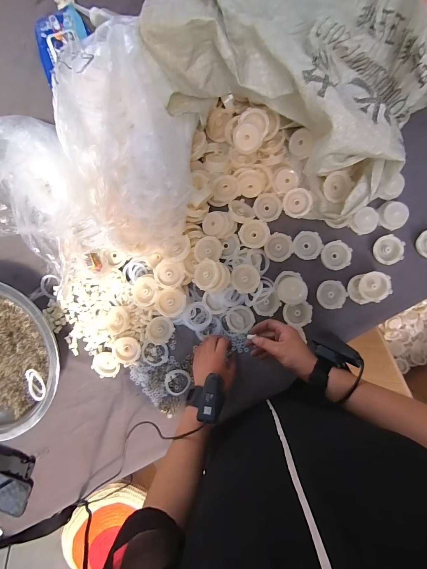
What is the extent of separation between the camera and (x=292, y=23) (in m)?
0.410

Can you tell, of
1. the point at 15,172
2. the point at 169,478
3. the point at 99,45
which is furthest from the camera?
the point at 15,172

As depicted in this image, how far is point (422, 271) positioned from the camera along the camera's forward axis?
20.31 inches

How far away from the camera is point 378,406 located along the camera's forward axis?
0.357 m

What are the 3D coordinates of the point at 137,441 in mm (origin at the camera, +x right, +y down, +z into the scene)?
(-153, 317, 542)

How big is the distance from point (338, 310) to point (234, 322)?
20.2 centimetres

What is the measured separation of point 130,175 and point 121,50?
0.631 ft

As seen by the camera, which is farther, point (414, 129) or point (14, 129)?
point (414, 129)

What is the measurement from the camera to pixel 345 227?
53.1 cm

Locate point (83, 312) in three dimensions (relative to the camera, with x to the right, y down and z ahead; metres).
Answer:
(-0.270, 0.059, 0.561)

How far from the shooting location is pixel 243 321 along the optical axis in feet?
1.759

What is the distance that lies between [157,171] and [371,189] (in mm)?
350

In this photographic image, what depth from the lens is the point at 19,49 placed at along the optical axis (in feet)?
1.898

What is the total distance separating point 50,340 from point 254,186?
469 mm

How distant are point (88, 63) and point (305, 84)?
33.8cm

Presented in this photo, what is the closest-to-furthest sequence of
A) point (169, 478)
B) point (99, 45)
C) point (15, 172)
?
point (169, 478) → point (99, 45) → point (15, 172)

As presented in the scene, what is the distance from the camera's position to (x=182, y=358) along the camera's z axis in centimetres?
55.3

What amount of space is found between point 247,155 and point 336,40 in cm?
19.9

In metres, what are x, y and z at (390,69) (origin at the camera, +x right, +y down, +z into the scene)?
(0.260, -0.316, 0.394)

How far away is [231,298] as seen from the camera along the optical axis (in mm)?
530

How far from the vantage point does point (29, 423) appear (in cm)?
50.5

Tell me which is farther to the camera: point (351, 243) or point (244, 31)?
point (351, 243)

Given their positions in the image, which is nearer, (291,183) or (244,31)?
(244,31)
